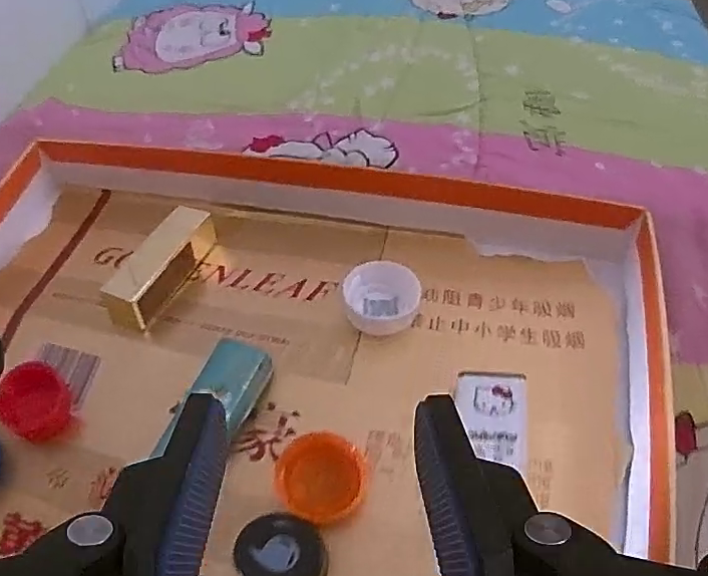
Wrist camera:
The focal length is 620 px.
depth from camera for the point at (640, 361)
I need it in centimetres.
21.6 cm

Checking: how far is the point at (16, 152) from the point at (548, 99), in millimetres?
328 mm

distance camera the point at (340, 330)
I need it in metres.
0.245 m

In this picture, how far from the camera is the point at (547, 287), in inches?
10.0 in

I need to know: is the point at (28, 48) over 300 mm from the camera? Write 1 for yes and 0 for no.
1

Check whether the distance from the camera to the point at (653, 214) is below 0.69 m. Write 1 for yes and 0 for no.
1

